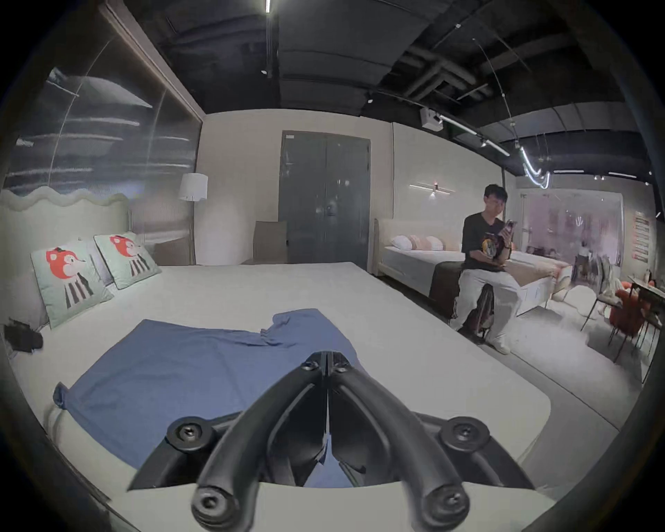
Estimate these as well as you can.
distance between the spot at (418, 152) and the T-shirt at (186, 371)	13.3 feet
